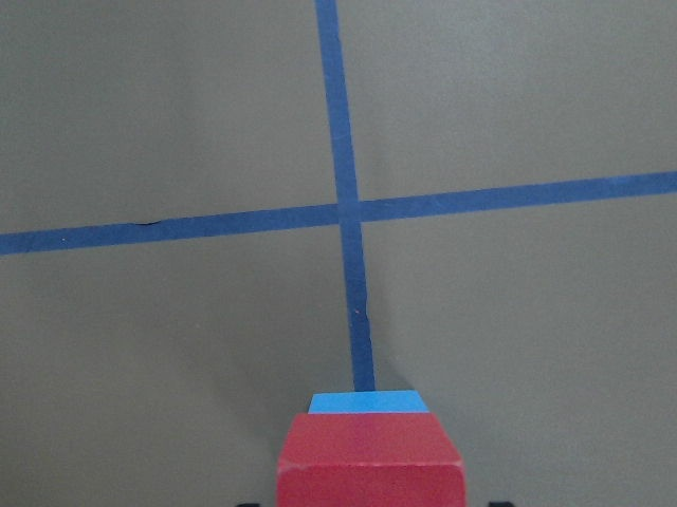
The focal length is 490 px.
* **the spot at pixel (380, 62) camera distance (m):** 0.23
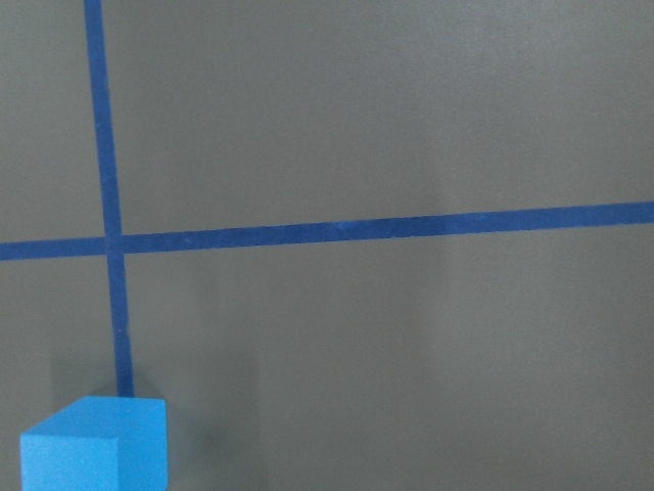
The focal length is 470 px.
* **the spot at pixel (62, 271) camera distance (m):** 0.26
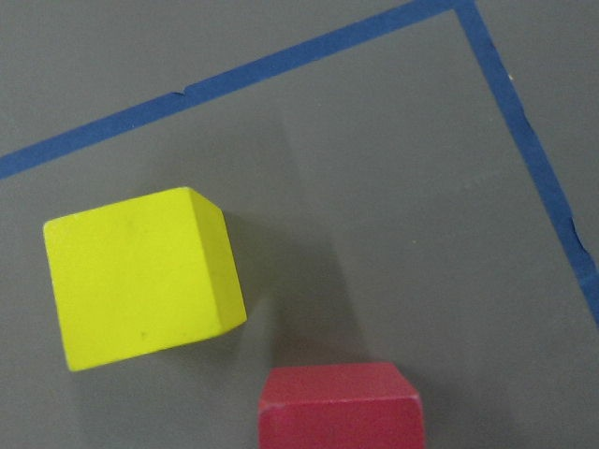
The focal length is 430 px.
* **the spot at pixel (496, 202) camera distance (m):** 0.19
